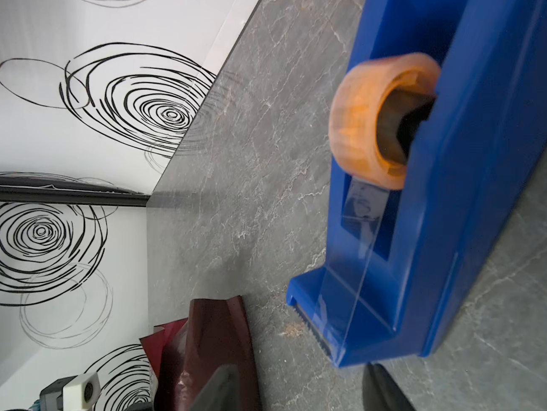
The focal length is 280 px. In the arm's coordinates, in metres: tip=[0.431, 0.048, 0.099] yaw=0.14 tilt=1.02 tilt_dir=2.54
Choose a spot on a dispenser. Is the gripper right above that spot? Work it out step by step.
Dispenser: pixel (472, 184)
Spot straight below the gripper: (355, 361)
Gap right in the picture ≈ 0.042 m
Gap up in the picture ≈ 0.062 m
Picture right, in the arm's axes = (cos(yaw), sin(yaw)) = (cos(0.14), sin(0.14)) = (0.990, 0.140)
Picture up, in the arm's axes = (-sin(yaw), cos(yaw)) = (-0.140, 0.990)
Move = gap right · picture right + gap up · picture up = 0.042 · (0.990, 0.140) + 0.062 · (-0.140, 0.990) = (0.033, 0.067) m
New position = tip + move = (0.431, 0.048) + (0.033, 0.067) = (0.464, 0.115) m
Distance to move = √(0.033² + 0.067²) = 0.075 m
Lined up (within 0.02 m)? 0.075 ≥ 0.02, so no
